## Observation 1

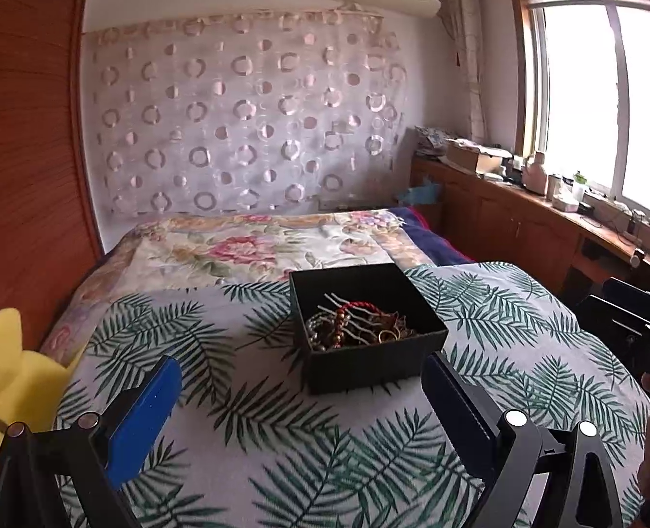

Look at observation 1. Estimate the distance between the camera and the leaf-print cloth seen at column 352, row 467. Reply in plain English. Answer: Approximately 186 millimetres.
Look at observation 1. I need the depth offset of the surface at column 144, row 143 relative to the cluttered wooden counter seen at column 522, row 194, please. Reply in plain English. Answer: The surface at column 144, row 143 is 359 millimetres farther back.
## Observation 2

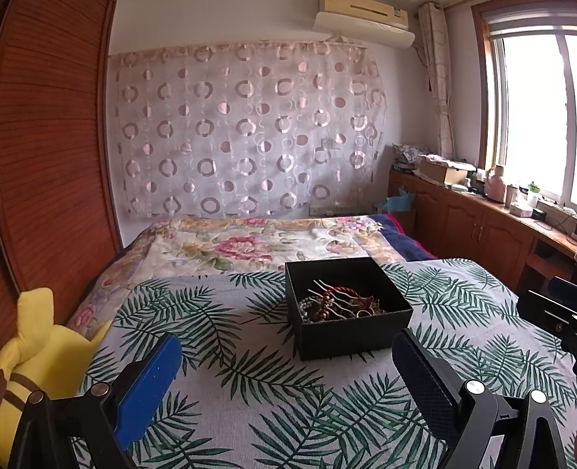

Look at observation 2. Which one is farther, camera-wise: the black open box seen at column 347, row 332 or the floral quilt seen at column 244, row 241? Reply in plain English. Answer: The floral quilt sits farther back.
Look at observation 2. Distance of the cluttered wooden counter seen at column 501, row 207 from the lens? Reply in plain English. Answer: Its depth is about 1179 millimetres.
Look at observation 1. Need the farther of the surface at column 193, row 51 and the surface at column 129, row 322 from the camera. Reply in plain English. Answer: The surface at column 193, row 51, it's more distant.
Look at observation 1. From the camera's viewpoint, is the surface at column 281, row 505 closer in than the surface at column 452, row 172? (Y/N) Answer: Y
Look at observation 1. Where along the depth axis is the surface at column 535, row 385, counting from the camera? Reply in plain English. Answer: That's 244 millimetres.
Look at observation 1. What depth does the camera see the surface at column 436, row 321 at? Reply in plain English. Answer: I'd say 263 millimetres.
